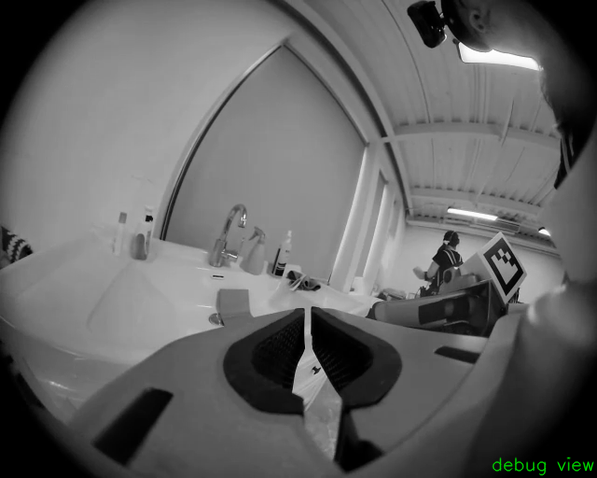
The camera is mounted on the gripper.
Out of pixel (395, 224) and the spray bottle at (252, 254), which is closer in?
The spray bottle at (252, 254)
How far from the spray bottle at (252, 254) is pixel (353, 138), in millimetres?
Approximately 1742 millimeters
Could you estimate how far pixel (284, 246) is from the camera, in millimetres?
Approximately 691 millimeters
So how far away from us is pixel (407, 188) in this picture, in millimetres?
Approximately 2434 millimeters
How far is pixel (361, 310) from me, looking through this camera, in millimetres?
Approximately 489 millimeters
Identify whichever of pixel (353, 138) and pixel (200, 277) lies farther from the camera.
Pixel (353, 138)
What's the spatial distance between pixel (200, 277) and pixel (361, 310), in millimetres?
Approximately 610 millimeters
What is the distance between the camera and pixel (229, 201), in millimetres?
Approximately 732 millimeters
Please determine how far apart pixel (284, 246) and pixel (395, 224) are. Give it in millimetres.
Approximately 3049 millimeters
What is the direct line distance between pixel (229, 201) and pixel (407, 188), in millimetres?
Approximately 3218 millimeters
